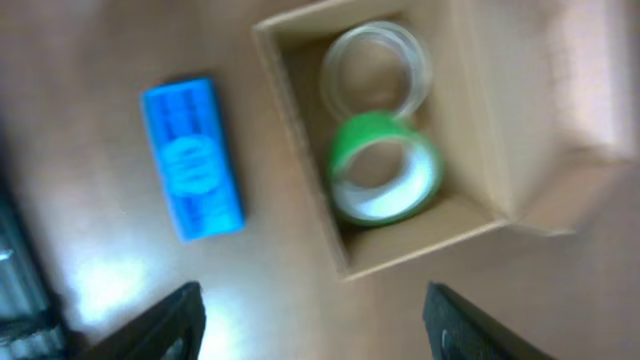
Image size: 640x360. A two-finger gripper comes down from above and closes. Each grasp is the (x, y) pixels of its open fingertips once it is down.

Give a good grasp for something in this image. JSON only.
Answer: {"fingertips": [[156, 168], [240, 152]]}

